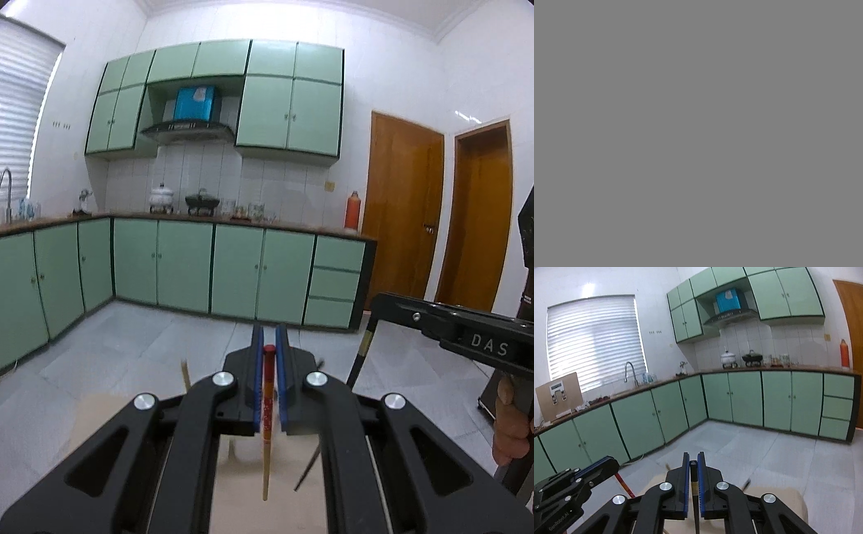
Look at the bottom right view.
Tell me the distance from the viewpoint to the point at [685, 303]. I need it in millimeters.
2174 mm

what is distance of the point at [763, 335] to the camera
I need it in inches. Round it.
77 in

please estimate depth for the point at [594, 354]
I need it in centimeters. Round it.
165 cm

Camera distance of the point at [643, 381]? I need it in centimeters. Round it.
220 cm

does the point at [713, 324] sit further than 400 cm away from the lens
no

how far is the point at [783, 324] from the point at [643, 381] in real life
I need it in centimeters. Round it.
220 cm

